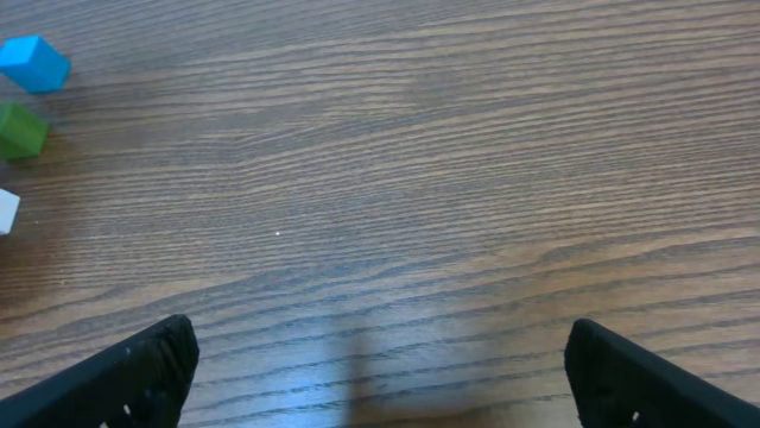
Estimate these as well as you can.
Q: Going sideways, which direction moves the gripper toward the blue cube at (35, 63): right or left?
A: left
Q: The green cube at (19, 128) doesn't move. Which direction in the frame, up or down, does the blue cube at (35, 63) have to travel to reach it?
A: down
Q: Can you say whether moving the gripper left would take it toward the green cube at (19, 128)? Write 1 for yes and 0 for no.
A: 1
